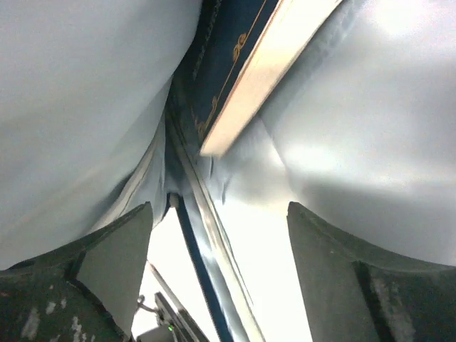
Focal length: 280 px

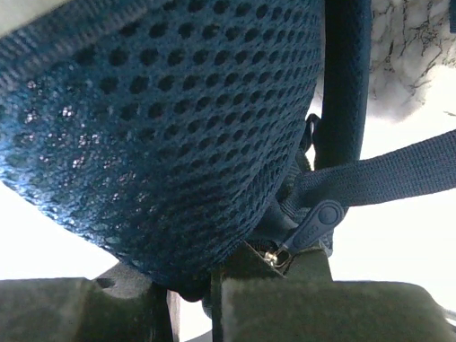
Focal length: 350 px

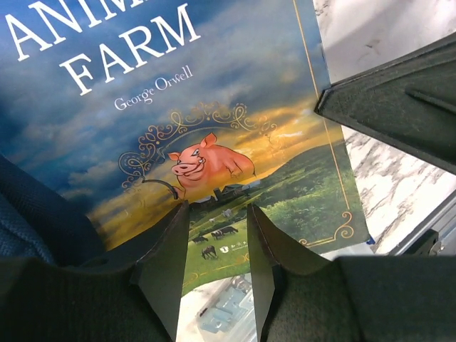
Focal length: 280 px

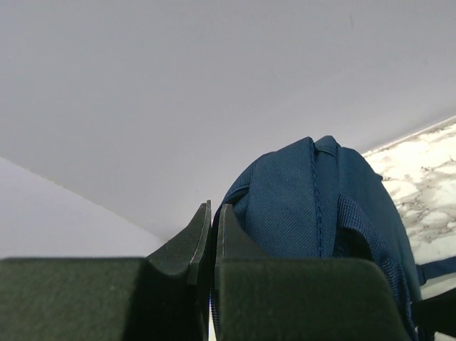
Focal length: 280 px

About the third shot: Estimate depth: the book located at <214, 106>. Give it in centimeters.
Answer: 15
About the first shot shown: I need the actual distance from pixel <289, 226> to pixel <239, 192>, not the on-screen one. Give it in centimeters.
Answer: 7
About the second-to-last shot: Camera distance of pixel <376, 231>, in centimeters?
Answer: 30
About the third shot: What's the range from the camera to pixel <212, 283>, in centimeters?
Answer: 20
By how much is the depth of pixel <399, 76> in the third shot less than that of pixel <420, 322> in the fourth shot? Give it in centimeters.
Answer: 14
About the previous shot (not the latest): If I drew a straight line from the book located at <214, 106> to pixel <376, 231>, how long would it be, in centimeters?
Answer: 25
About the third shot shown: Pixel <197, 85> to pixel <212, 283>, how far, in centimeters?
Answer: 14
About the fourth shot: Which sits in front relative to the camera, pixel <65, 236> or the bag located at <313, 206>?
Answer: bag located at <313, 206>
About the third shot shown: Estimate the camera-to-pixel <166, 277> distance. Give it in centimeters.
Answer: 10
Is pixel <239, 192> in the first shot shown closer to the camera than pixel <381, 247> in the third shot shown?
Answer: Yes
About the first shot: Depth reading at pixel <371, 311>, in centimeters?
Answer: 6
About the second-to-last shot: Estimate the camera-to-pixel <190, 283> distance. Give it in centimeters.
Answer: 19
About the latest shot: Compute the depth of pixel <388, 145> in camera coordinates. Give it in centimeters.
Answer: 65
